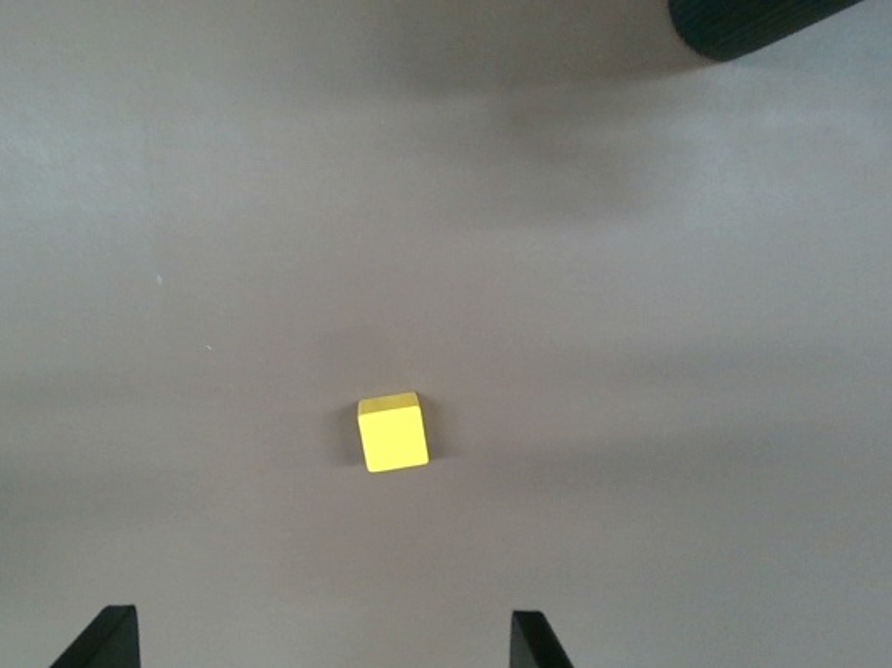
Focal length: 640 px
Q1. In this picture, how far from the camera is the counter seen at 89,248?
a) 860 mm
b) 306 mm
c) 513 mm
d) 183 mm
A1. c

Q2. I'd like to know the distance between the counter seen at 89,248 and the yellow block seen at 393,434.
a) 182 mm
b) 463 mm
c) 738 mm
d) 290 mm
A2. d

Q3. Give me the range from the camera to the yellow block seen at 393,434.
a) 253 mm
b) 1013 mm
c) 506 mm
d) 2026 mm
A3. c

